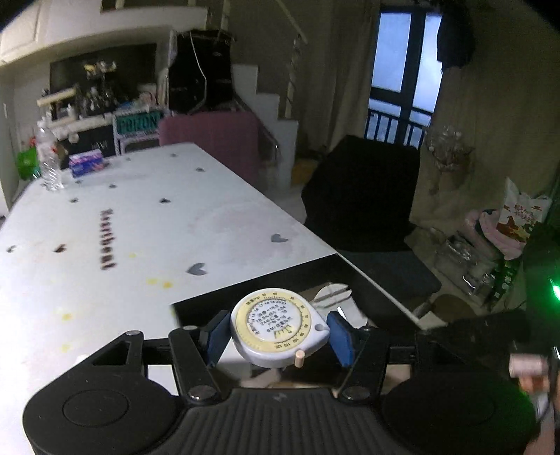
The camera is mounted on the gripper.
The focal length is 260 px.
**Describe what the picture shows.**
A black gripper holds a round, pale object with a light blue rim in front of an open black box on a white table, with chairs, stairs and a window in the room behind.

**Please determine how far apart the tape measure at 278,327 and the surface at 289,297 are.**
About 2.0 cm.

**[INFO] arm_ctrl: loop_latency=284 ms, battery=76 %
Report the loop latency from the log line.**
284 ms

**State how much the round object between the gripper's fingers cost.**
Can't tell from the photo.

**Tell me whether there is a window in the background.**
Yes, there is.

